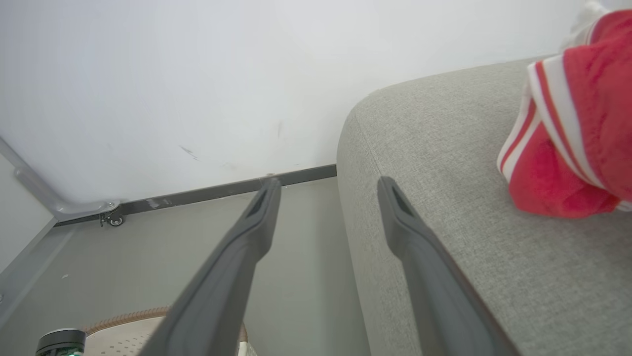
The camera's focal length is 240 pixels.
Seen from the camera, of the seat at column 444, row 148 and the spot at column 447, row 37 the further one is the spot at column 447, row 37.
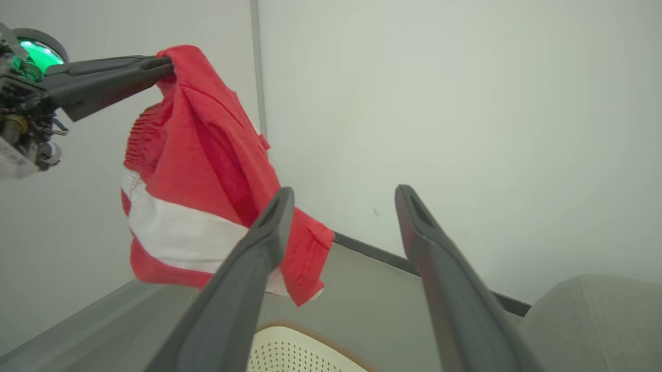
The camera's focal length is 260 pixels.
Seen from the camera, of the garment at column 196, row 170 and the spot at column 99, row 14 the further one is the spot at column 99, row 14.
